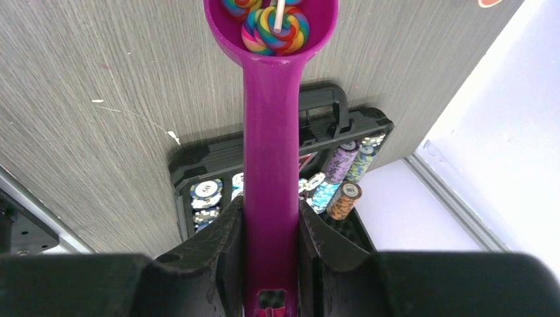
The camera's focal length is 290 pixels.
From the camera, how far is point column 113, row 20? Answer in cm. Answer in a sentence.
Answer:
From the lens, point column 113, row 20 is about 21.1 centimetres away.
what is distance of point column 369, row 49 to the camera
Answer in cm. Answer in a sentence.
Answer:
In camera coordinates, point column 369, row 49 has a depth of 36.2 centimetres.
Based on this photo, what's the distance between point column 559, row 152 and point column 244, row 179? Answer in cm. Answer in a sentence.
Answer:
As the crow flies, point column 559, row 152 to point column 244, row 179 is 59.6 centimetres.
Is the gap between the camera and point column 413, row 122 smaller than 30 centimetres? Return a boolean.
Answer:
False
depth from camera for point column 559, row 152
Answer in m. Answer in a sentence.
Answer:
From the lens, point column 559, row 152 is about 0.467 metres away.
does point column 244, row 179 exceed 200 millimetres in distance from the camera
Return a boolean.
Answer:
False
